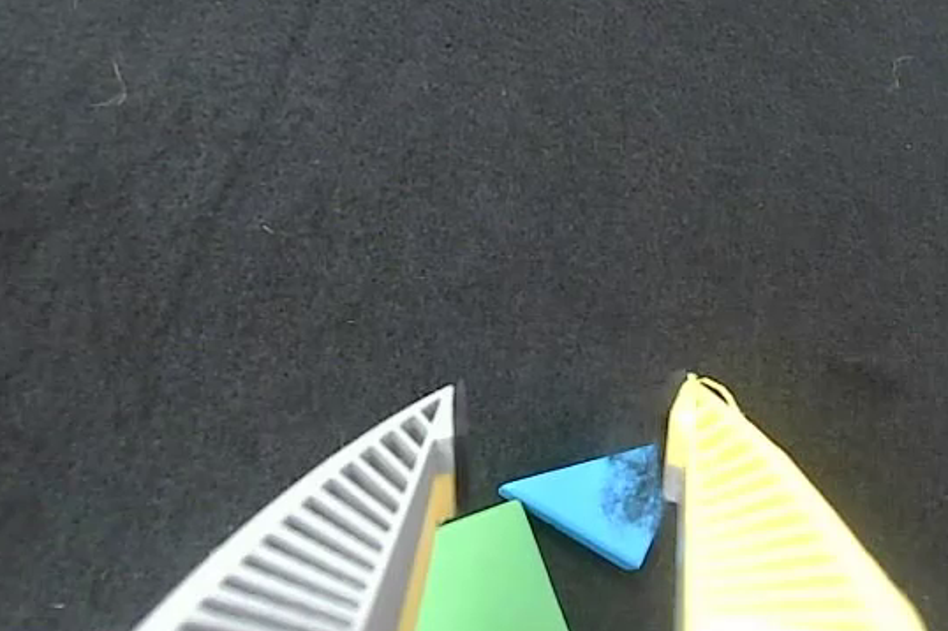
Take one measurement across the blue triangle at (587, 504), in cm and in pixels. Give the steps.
Physical span ≈ 2.0 cm
Edge pixels: (577, 464), (601, 558)
Span in the image = √((601 − 577)² + (558 − 464)²) = 97 px
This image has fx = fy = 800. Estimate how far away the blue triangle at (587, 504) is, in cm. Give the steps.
Distance = focal length × physical span ÷ span in the image = 800 × 2.0 ÷ 97 = 16.5 cm
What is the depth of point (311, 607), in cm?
8.6
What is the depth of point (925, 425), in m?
0.204
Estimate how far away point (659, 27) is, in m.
0.242
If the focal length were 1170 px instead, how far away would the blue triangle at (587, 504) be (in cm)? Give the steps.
Distance = focal length × physical span ÷ span in the image = 1170 × 2.0 ÷ 97 = 24.1 cm
